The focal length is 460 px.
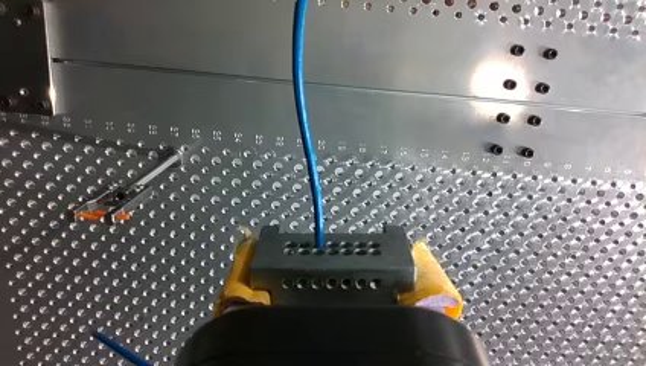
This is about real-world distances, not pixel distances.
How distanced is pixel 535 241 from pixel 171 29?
0.406 metres

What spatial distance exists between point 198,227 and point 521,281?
34.2cm

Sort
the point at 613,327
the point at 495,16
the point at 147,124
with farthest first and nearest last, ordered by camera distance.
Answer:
the point at 613,327, the point at 147,124, the point at 495,16

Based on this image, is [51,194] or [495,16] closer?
[495,16]

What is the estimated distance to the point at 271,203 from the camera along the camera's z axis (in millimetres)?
458

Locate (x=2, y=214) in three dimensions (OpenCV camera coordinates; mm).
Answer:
(-322, 18, 459)

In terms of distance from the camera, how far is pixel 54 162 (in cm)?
44.3

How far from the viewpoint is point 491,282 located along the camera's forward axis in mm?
486

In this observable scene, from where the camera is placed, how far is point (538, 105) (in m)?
0.430

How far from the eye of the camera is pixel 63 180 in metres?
0.449

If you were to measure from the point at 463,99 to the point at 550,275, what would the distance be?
0.212 m

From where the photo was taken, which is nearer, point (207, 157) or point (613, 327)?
point (207, 157)

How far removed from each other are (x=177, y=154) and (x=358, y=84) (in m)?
0.184

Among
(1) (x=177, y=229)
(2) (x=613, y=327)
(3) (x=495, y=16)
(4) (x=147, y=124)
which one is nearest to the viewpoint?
(3) (x=495, y=16)

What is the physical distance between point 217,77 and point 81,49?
0.397 feet

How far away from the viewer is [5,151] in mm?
439

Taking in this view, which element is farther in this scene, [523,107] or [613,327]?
[613,327]

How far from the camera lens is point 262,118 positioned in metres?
0.431

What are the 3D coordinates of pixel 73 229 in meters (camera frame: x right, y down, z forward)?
(-0.254, 0.034, 0.466)

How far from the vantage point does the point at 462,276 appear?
48.5 cm

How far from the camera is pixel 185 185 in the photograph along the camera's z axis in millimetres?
452

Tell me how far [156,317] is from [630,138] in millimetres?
514

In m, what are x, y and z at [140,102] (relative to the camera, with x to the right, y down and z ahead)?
(-0.170, -0.086, 0.426)
